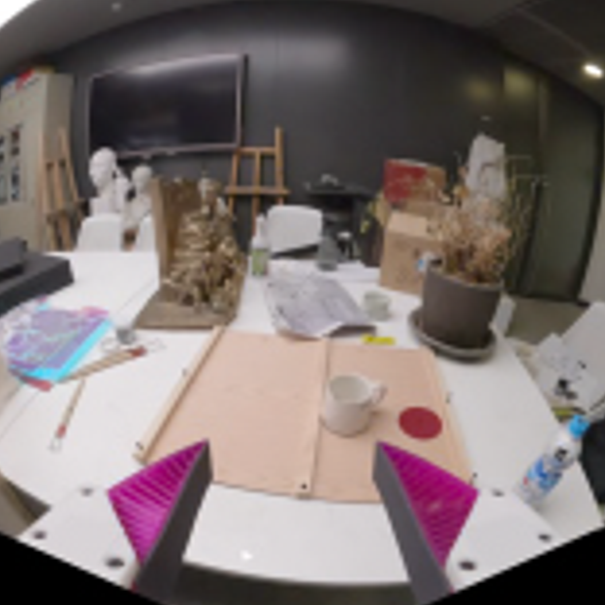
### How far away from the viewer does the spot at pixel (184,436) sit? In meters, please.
0.546 m.

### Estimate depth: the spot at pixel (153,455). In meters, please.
0.495 m.

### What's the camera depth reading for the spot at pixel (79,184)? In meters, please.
2.650 m.

